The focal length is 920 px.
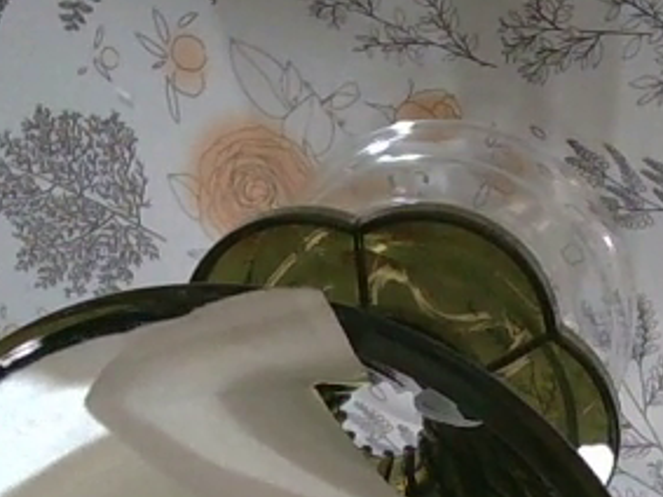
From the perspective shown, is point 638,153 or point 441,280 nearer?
point 441,280

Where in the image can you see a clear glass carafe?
(493, 191)

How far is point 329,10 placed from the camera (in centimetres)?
26.6

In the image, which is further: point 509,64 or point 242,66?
point 242,66

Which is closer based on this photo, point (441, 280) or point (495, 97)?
point (441, 280)

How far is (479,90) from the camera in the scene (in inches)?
10.25

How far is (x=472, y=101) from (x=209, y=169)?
0.272 ft

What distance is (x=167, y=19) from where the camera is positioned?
28.0 cm

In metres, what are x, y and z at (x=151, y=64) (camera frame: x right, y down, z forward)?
(-0.051, -0.053, 0.285)

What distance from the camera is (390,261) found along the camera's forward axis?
17.4 cm

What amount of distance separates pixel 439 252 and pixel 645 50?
114 millimetres

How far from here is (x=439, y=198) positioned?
272mm

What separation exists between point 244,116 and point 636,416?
0.492 ft

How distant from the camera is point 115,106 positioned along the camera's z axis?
0.292 meters

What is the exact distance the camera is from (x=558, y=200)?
262 millimetres

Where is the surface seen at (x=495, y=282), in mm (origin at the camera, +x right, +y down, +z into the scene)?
(31, 6, 169)

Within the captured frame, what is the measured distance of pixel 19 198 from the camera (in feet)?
1.015
